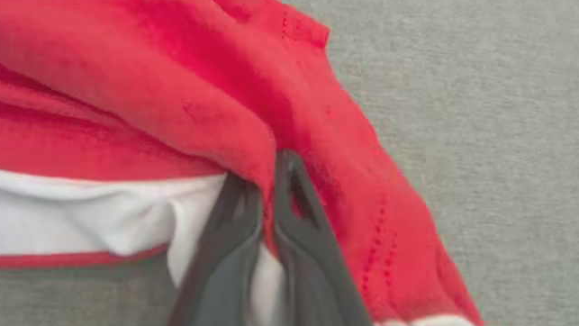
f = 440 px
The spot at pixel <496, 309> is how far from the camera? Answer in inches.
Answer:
Approximately 6.1 inches.
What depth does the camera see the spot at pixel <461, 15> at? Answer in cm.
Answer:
Approximately 21.3 centimeters.
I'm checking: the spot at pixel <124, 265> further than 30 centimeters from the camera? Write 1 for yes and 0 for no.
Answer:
0
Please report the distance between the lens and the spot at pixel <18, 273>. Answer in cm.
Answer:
Approximately 11.5 centimeters.
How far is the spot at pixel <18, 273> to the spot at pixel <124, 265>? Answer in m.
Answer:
Approximately 0.028 meters.
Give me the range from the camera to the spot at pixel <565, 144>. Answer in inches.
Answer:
Approximately 7.7 inches.
